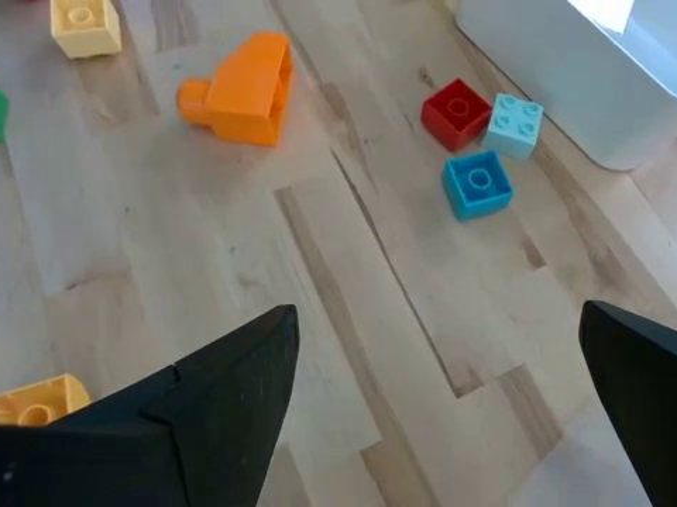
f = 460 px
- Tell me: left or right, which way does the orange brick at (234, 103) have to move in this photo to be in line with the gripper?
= right
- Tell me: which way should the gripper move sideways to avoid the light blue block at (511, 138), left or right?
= left
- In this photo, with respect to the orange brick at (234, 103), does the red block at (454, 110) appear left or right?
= right
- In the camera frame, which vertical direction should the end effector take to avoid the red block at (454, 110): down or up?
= down
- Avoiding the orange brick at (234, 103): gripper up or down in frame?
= down
